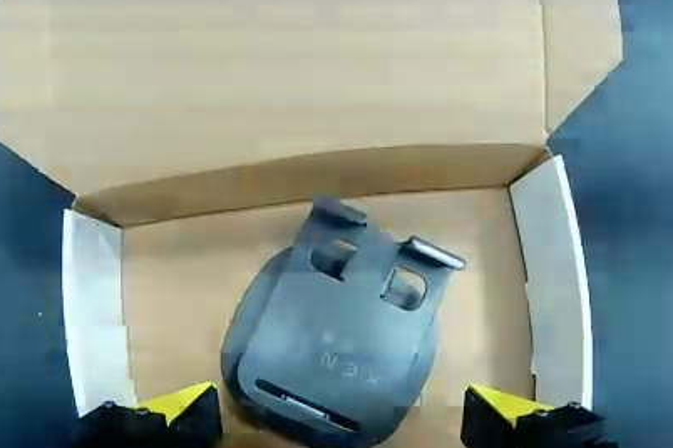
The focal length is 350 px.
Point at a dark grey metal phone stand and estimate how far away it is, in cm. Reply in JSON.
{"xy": [332, 356], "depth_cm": 12.0}
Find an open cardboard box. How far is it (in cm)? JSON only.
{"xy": [546, 291], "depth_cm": 12.6}
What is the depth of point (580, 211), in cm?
15.1
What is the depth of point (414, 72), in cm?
9.9
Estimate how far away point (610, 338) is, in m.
0.14
